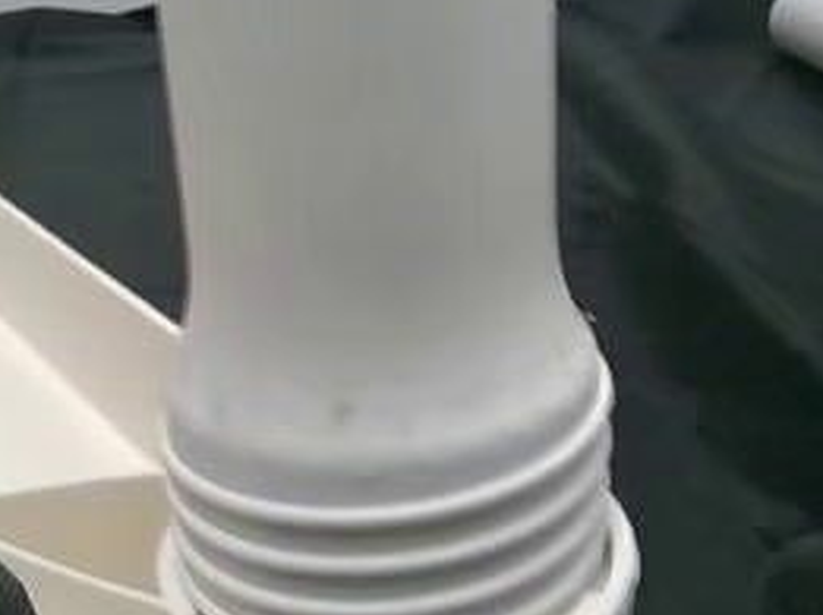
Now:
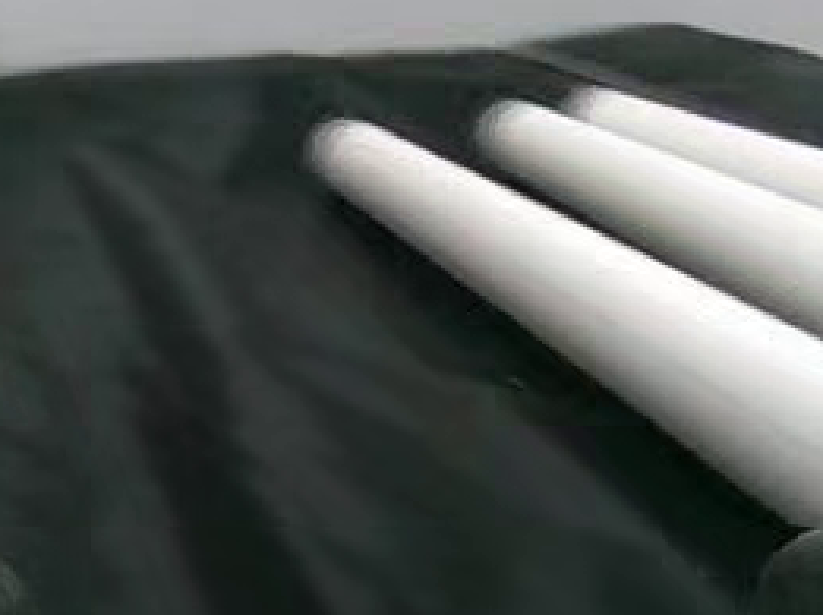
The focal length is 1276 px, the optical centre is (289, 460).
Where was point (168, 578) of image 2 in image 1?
[679, 309]
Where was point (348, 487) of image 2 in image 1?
out of view
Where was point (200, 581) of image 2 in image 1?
[709, 312]
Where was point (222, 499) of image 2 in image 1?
[728, 260]
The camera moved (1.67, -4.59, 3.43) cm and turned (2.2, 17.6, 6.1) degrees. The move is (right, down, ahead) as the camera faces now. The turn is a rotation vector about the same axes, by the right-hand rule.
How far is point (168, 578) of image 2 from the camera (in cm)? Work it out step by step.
Match in image 1: (679, 309)
Lens distortion: small
Corrected for the turn = (679, 309) rotated by (-2.2, -17.6, -6.1) degrees = (261, 346)
Disparity in y = 346 - 578 = -232 px
Pixels from centre = 346 - 460 = -114 px
Depth = (focal length * move down - pixels from centre * move ahead) / disparity = (1276 * (-4.59) - (-114) * 3.43) / (-232) = (-5856.84 - (-391.02)) / (-232) = -5465.82 / (-232) = 23.6 cm
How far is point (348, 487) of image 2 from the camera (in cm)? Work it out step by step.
Match in image 1: out of view, so can't triangulate
Depth by eye: about 26.1 cm
